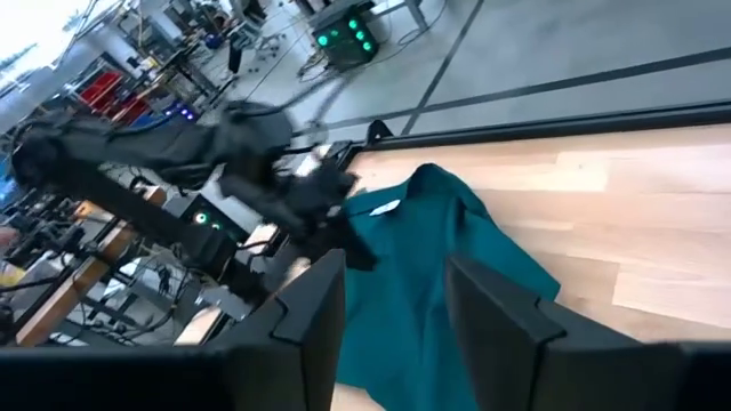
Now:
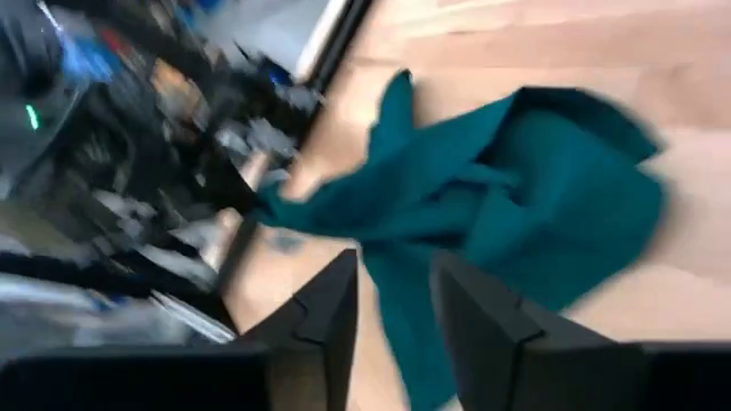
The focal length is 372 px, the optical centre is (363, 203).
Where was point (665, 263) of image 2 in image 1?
out of view
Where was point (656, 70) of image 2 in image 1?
[567, 296]
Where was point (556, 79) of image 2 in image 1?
hidden
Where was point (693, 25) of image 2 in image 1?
[584, 268]
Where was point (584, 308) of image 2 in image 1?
out of view
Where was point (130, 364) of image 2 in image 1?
on the gripper
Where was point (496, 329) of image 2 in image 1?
on the gripper
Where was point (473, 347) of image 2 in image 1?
on the gripper
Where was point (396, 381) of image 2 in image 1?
out of view
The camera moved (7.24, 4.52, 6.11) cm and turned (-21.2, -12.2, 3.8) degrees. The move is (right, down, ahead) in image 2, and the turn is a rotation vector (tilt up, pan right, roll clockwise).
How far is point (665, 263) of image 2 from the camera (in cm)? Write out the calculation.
Same point in image 1: out of view, so can't triangulate
Depth ≈ 23.2 cm
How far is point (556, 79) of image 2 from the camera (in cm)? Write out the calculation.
Same point in image 1: hidden, so can't triangulate
Depth ≈ 33.6 cm
